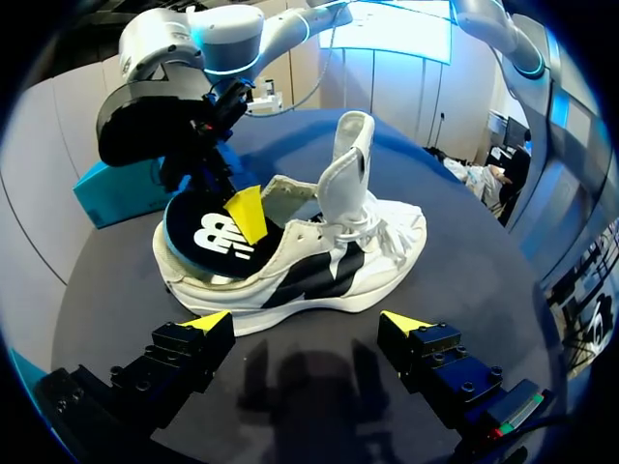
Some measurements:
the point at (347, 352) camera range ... 17.2 centimeters
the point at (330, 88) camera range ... 164.4 centimeters
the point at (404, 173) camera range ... 39.7 centimeters
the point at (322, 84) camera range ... 162.1 centimeters
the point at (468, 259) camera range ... 23.5 centimeters
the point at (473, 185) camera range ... 151.7 centimeters
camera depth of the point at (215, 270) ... 12.3 centimeters
